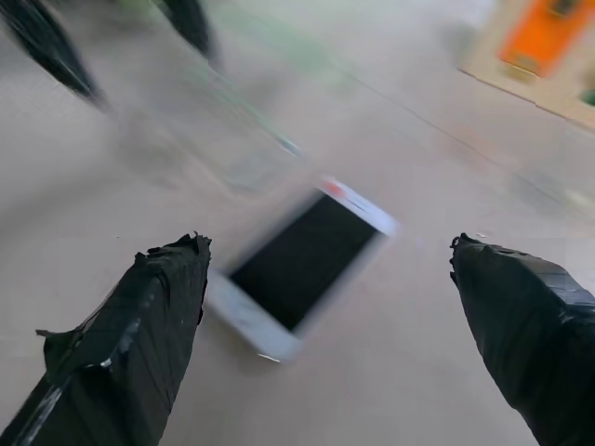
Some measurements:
Q1. In terms of depth, which comes first from the camera: the phone @ <302, 265> or point <134, 283>?
A. the phone @ <302, 265>
B. point <134, 283>
A1. B

Q2. How much distance separates the camera from point <385, 308>?
A. 0.122 m
B. 0.278 m
C. 0.421 m
D. 0.184 m
A2. D

Q3. From where this photo was taken, how far away is point <317, 105>?
A. 0.109 m
B. 0.176 m
C. 0.461 m
D. 0.285 m
A3. D

Q4. Does point <273, 432> lie farther from the camera than point <474, 64>?
A. Yes
B. No
A4. B

Q5. Distance of point <474, 64> relative to the phone @ <302, 265>?
A. 0.138 m
B. 0.536 m
C. 0.272 m
D. 0.070 m
A5. C

Q6. How far from the camera would you say point <376, 86> is?
A. 0.309 m
B. 0.204 m
A6. A

Q7. Is point <473, 154> more than 0.2 m from where the picture was taken?
A. Yes
B. No
A7. A

Q8. Measure how far point <473, 154> and point <134, 283> are from each other.
A. 0.265 m
B. 0.062 m
C. 0.030 m
D. 0.129 m
A8. A

